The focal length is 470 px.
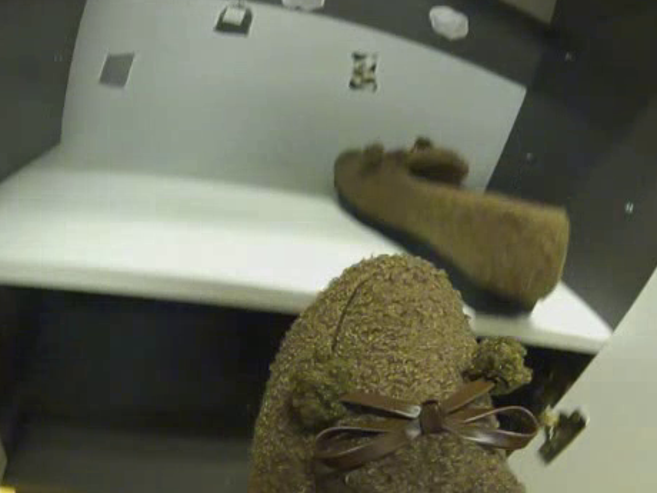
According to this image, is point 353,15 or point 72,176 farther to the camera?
point 353,15

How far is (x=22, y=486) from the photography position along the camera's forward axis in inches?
9.05

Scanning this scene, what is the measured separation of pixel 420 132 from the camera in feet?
1.59

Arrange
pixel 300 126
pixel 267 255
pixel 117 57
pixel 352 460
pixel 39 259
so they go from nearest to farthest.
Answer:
1. pixel 352 460
2. pixel 39 259
3. pixel 267 255
4. pixel 117 57
5. pixel 300 126

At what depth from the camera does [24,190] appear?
10.69 inches

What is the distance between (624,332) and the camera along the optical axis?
0.986 feet

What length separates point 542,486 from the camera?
312 millimetres

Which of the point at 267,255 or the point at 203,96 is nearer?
the point at 267,255

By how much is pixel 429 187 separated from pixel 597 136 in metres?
0.23

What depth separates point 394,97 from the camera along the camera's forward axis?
458 millimetres

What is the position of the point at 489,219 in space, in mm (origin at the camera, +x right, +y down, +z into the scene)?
(91, -21, 252)

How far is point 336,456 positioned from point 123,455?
0.27 meters

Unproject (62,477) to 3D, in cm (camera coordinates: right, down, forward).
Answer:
(-19.5, 18.3, 25.0)

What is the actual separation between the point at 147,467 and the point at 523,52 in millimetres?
603

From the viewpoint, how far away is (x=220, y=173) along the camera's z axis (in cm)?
45.9

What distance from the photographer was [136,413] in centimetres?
31.7

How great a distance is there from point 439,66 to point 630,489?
0.47 metres

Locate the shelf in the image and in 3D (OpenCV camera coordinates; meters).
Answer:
[127,233], at (-0.116, -0.013, 0.250)
